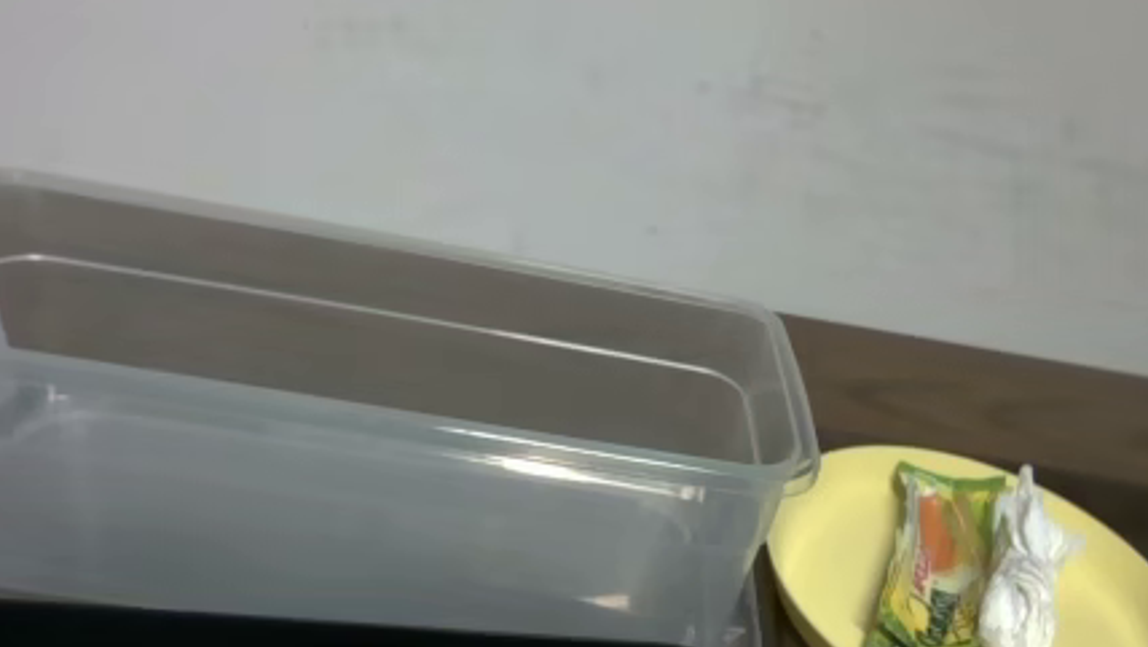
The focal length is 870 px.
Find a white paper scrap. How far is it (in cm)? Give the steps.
Pixel: (1025, 597)
Endpoints: (991, 563), (1057, 573)
Size in the image = √((1057 − 991)² + (573 − 563)²) = 67 px
True size ≈ 2.7 cm
Distance from the camera = focal length × true size / size in the image = 870 × 2.7 / 67 = 35.1 cm
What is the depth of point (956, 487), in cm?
43.1
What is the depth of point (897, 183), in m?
0.581
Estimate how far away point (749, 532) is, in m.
0.273
